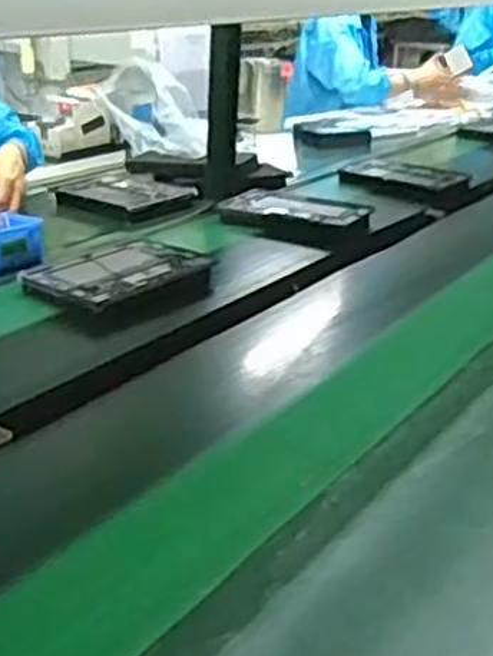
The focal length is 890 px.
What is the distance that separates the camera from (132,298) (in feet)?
3.941

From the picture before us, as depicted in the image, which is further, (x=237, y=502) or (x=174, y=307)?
(x=174, y=307)

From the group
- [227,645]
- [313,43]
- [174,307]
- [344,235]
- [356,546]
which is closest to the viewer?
[227,645]

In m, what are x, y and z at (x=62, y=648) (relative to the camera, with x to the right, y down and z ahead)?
(-0.131, 0.227, 0.623)

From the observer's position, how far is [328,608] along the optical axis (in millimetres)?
662

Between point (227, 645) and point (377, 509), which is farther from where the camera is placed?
point (377, 509)

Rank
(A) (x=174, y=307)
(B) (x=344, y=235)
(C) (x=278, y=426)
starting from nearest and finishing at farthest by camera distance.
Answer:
(C) (x=278, y=426) < (A) (x=174, y=307) < (B) (x=344, y=235)

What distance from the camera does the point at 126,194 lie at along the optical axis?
166.5 cm

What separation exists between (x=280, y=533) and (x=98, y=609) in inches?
6.39

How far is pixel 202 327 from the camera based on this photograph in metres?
1.338

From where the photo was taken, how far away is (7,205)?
1448 mm

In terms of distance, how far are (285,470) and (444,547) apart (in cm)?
15.6

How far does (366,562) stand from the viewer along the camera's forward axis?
71.7 centimetres

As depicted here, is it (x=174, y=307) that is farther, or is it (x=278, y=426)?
(x=174, y=307)

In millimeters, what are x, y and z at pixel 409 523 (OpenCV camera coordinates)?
(140, 170, 781)

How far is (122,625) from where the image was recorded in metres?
0.660

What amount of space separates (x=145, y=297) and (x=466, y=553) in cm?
64.3

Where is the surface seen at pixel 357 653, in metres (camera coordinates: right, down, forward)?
(0.078, 0.229, 0.629)

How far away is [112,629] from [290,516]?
183 mm

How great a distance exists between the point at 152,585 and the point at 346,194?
1.273 metres

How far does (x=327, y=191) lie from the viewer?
73.75 inches

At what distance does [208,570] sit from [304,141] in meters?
1.867

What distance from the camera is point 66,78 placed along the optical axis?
81.80 inches
